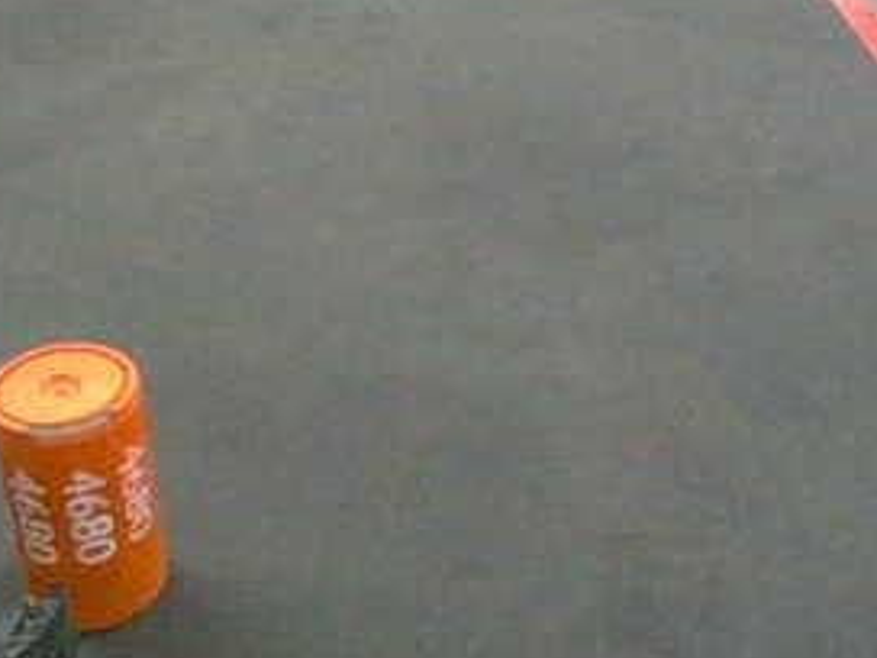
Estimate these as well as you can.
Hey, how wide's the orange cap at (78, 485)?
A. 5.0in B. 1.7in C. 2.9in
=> B. 1.7in
